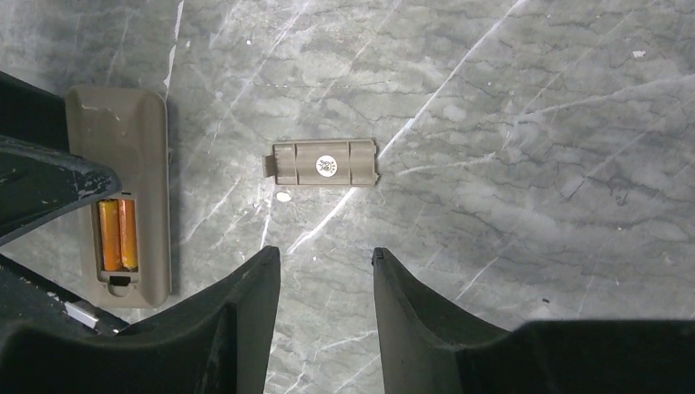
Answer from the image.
What distance is the surface at [365, 226] from the camera at?
Answer: about 208 millimetres
delta depth the surface at [189, 153] vs the surface at [595, 117]?
Answer: about 58 millimetres
How far from the camera would you say the surface at [247, 334] is?
Answer: about 96 millimetres
At what distance from the camera does the surface at [311, 378] appear?
Answer: about 240 millimetres
How far is the surface at [247, 334] away from the surface at [365, 43]?
Answer: about 144 millimetres
Estimate the camera's range to the surface at [551, 313].
Answer: about 192 millimetres
